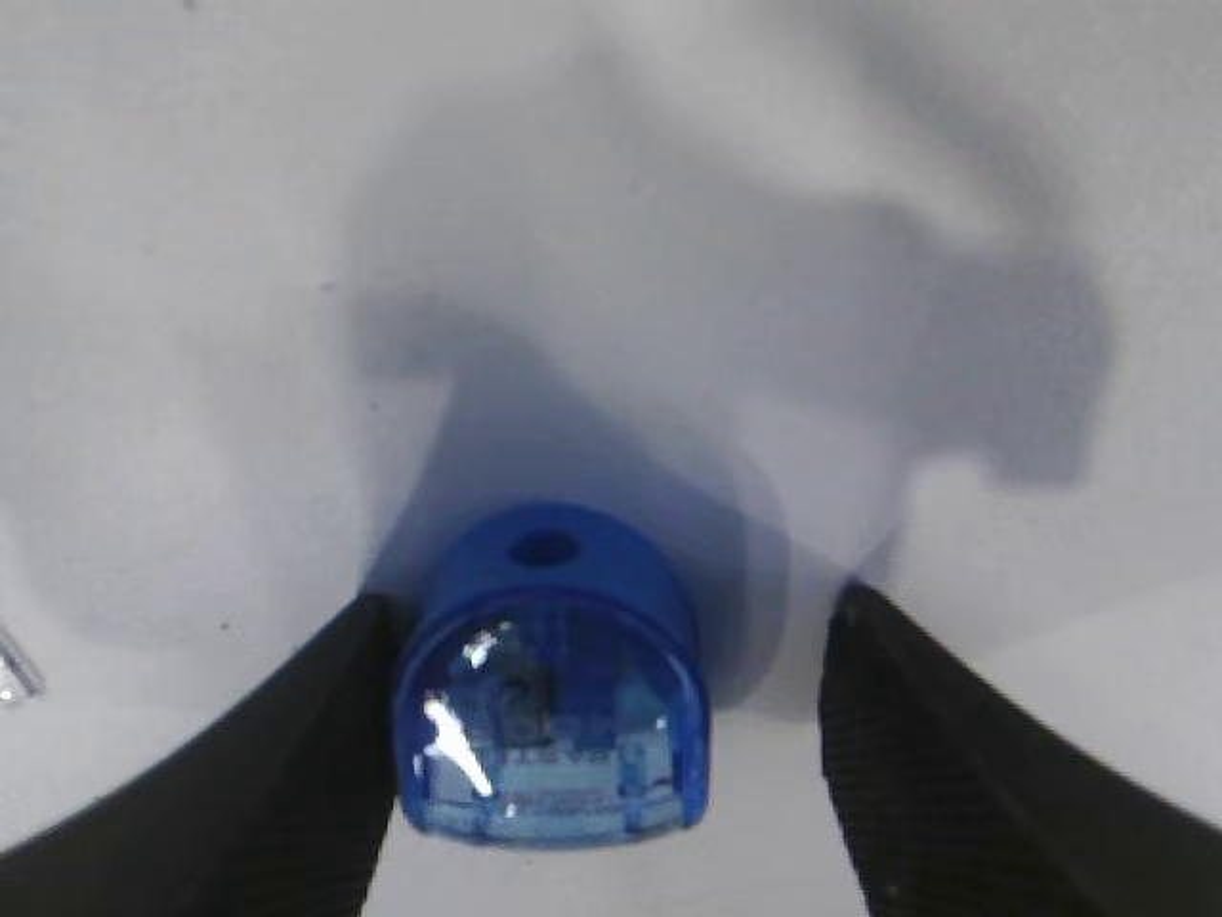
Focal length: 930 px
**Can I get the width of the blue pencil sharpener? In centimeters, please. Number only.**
3

